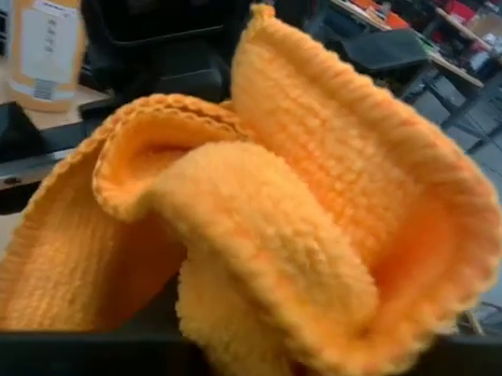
Q: Tell me which way, left or right, the TCP should go for the orange bottle located at 46,33. Format: JSON
A: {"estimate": "left"}
Q: Tell me which way, left or right, the TCP should go for the orange towel located at 362,284. Format: JSON
A: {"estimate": "right"}
Q: Depth estimate for the orange bottle located at 46,33, please. I need it in meters. A rough figure will do. Format: JSON
A: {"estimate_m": 0.34}
